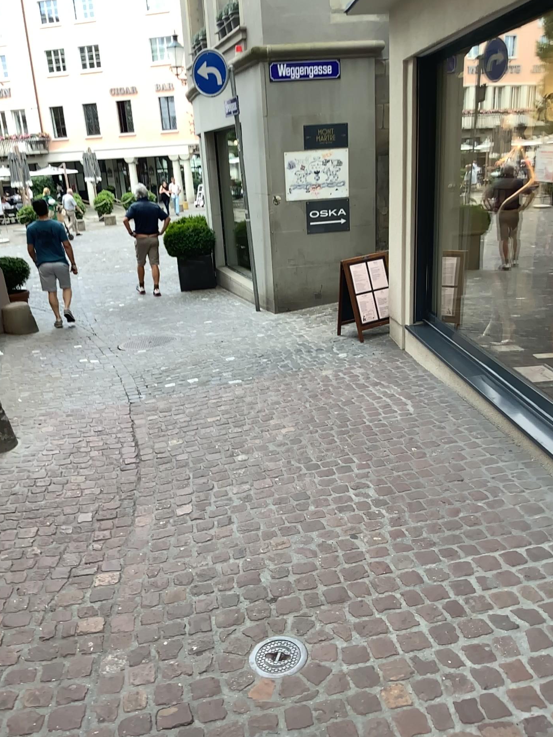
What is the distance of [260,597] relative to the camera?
255 centimetres

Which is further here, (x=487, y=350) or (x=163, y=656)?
(x=487, y=350)

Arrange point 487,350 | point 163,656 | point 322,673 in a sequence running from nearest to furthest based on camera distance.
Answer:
1. point 322,673
2. point 163,656
3. point 487,350

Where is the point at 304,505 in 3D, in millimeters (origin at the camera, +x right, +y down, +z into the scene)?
(145, 705, 3228)

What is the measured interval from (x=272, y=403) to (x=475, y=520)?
2.14 meters

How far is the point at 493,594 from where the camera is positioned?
241 cm

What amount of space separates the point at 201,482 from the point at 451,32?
3.42 meters

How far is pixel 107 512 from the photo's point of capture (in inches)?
132

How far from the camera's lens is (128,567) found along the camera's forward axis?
111 inches

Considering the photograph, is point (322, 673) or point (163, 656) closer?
point (322, 673)

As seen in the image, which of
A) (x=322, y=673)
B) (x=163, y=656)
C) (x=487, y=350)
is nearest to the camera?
(x=322, y=673)

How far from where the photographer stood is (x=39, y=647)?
7.70ft

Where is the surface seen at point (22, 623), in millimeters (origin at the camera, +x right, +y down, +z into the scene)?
(-997, 1000, 2473)

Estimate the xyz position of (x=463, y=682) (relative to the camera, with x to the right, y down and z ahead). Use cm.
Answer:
(60, 101, 202)

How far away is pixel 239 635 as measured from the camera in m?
2.35

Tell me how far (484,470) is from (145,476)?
1.93 metres

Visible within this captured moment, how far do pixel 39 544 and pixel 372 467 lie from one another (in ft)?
5.89

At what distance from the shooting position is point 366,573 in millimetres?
2617

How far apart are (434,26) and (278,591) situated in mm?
4108

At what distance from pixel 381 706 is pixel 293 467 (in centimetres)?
179

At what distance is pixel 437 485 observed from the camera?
3296mm

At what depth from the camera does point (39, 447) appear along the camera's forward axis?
13.9ft
